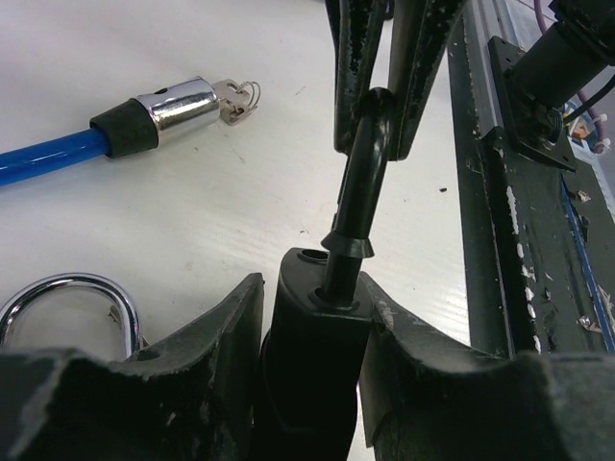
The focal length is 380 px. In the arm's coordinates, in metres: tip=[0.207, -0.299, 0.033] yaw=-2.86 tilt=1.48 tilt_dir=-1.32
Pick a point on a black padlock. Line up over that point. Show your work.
Black padlock: pixel (312, 355)
Where the gripper would land: (307, 278)
Error right in the picture ~ -0.012 m
Error up in the picture ~ -0.042 m
Picture right, in the arm's axes = (cos(yaw), sin(yaw)) = (cos(-2.86), sin(-2.86)) = (-0.961, -0.278)
Picture up, in the arm's axes = (-sin(yaw), cos(yaw)) = (0.278, -0.961)
Move = error right * picture right + error up * picture up = -0.012 * (-0.961, -0.278) + (-0.042) * (0.278, -0.961) = (0.000, 0.044) m
New position = tip + move = (0.207, -0.299) + (0.000, 0.044) = (0.207, -0.255) m
Length of the move = sqrt(0.000**2 + 0.044**2) = 0.044 m
Lined up already (within 0.02 m)? 0.044 >= 0.02, so no
